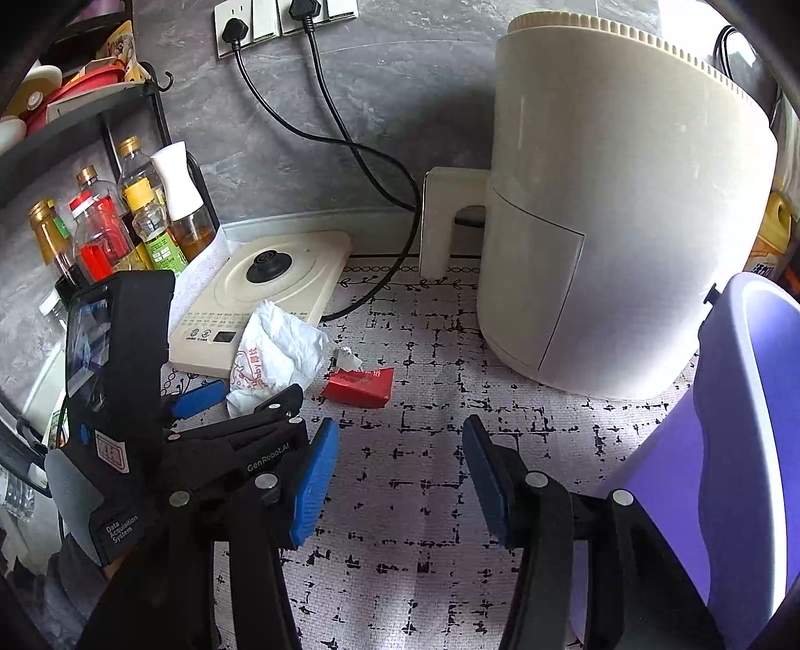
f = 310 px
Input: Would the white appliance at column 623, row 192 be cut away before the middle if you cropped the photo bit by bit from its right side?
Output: yes
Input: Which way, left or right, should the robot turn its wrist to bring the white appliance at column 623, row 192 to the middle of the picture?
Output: right
